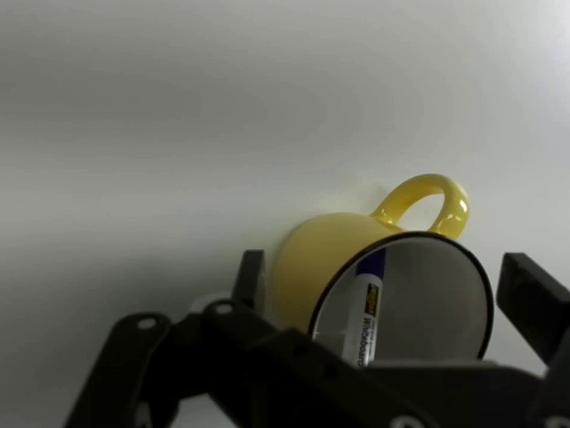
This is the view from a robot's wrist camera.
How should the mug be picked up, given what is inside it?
Keep its opening from tipping downward so the contents don't slide out.

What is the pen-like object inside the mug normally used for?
It is normally used for writing on whiteboards.

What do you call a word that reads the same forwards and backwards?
A palindrome

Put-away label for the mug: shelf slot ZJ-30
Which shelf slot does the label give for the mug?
Slot ZJ-30

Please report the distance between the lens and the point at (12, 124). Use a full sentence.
The range from the camera to the point at (12, 124) is 0.212 meters.

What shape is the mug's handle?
The handle is a rounded, curved loop.

